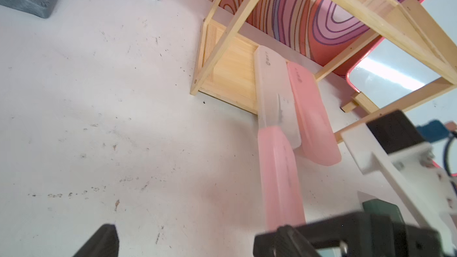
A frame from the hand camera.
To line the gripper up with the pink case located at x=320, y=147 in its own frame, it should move 210 millimeters to the right and 132 millimeters down.
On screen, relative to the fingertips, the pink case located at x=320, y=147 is higher.
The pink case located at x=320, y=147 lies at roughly 379 millimeters from the camera.
